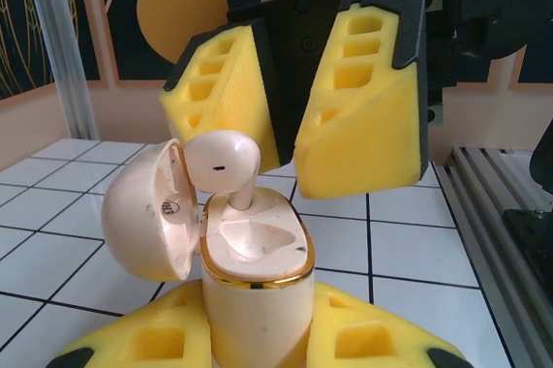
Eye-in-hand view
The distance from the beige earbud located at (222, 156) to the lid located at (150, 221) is 23 millimeters.
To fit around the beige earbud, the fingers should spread 16 millimeters.
